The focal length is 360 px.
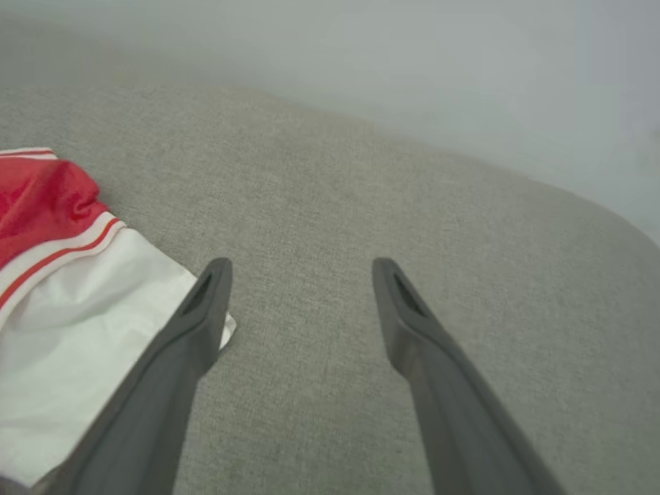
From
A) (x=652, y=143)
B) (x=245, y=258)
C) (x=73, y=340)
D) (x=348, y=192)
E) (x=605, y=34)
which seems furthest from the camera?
(x=652, y=143)

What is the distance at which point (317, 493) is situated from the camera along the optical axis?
0.16m

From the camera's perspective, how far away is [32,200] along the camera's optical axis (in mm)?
168

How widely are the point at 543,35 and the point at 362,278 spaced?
14.95 inches

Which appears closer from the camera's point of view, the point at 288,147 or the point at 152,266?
the point at 152,266

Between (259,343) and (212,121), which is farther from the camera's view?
(212,121)

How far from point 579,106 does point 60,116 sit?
0.56m

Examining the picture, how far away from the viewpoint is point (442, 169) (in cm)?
33.3

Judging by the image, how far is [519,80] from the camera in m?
0.45

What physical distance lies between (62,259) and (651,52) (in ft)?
1.91

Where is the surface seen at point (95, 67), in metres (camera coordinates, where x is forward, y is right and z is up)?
(0.293, -0.211, 0.163)

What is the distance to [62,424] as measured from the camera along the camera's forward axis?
0.14 meters

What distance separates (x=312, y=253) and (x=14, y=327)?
0.16 meters

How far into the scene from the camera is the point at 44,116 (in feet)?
0.79

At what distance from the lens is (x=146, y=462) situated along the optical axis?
5.5 cm

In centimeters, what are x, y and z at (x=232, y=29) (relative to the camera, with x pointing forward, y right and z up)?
(46.5, -13.3, 29.8)

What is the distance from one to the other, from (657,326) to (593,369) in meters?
0.10

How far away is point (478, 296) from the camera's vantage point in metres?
0.25

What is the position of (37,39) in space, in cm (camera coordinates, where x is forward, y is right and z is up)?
(30.3, -28.1, 20.1)

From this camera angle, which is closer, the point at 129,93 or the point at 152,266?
the point at 152,266

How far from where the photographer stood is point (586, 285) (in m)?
0.29

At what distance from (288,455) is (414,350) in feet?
0.40

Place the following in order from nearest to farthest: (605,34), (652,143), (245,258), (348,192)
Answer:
(245,258), (348,192), (605,34), (652,143)
